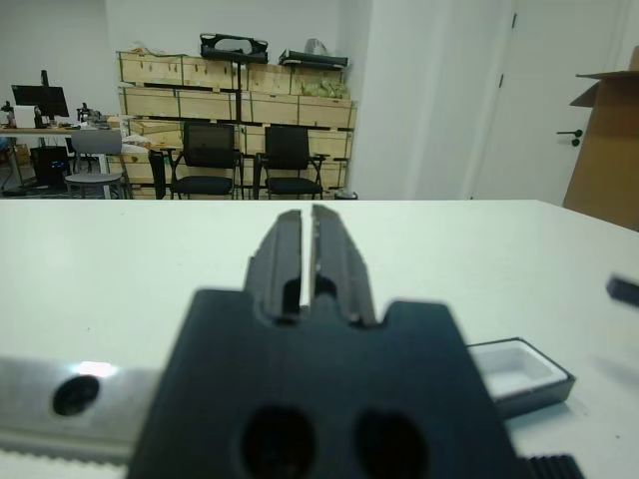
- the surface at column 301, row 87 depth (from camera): 283.0 cm
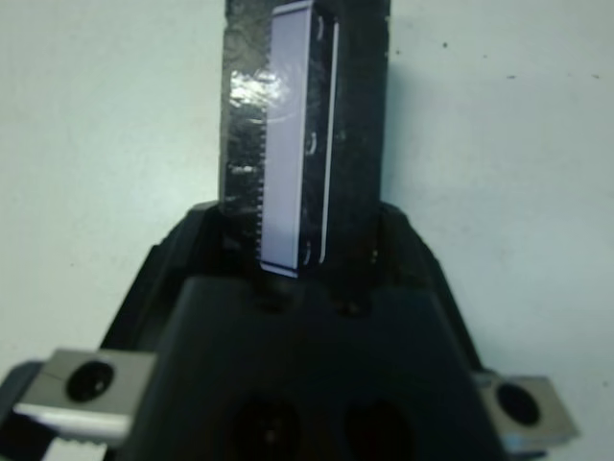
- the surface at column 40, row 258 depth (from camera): 12.1 cm
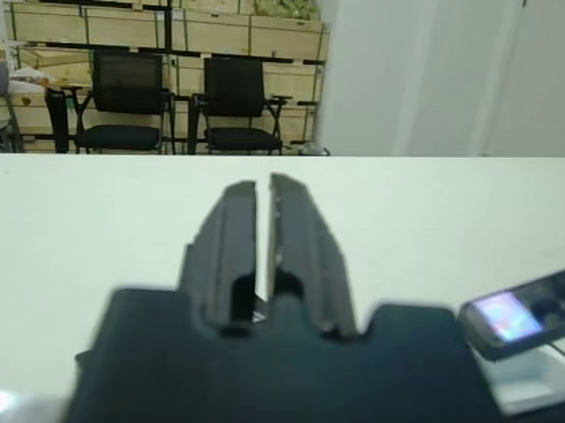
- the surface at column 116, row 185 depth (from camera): 50.1 cm
